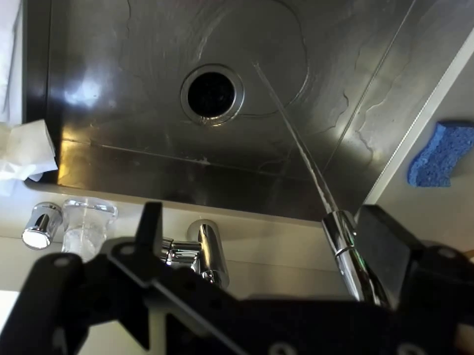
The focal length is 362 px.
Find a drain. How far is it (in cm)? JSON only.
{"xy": [210, 95], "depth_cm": 66.1}
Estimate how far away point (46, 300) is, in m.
0.091
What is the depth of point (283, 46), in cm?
62.2
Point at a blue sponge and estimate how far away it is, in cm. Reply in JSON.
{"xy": [444, 153], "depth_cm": 54.8}
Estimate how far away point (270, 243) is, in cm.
64.2
